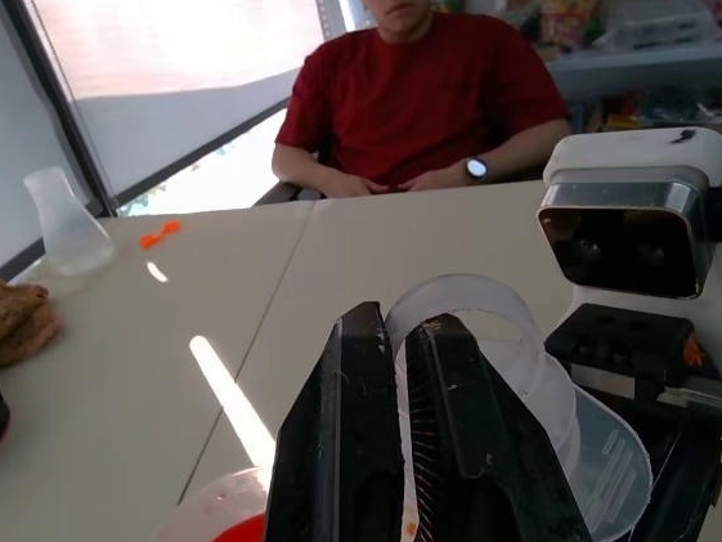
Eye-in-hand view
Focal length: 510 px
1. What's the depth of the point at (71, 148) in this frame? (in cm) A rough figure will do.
~102 cm
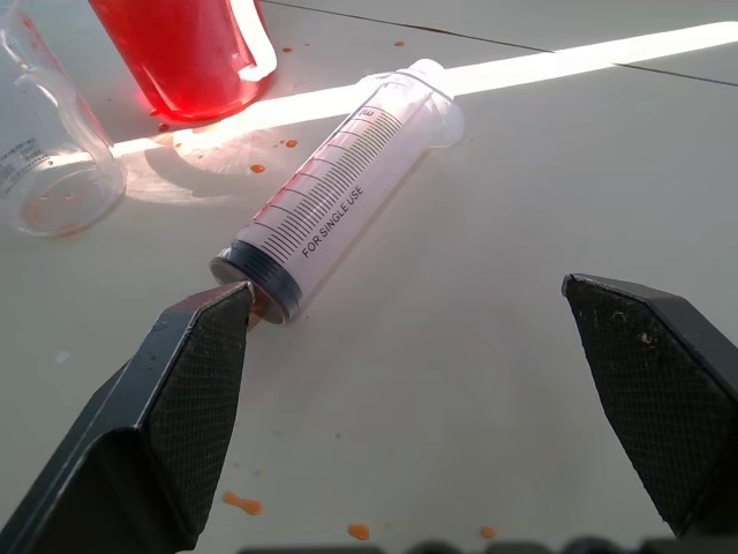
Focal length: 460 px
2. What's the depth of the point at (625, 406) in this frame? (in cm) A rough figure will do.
~8 cm
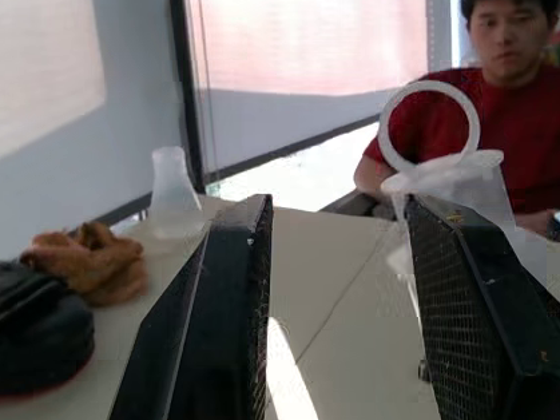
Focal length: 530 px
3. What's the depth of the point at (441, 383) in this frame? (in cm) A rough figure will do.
~9 cm
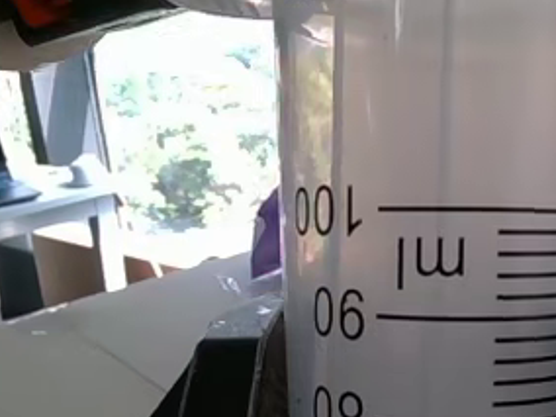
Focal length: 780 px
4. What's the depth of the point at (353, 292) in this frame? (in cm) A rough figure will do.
~8 cm
